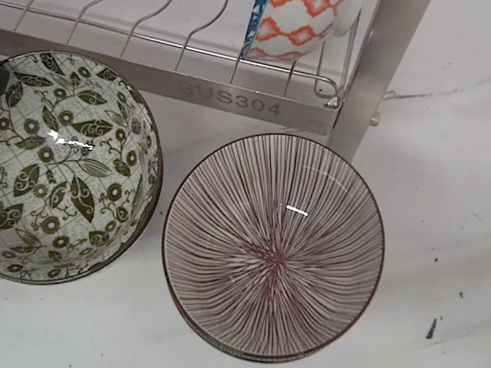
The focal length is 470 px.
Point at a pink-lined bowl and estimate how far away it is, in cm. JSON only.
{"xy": [274, 249], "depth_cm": 28.4}
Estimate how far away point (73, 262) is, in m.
0.263
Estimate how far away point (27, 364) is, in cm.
28.3
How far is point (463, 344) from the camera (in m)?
0.295
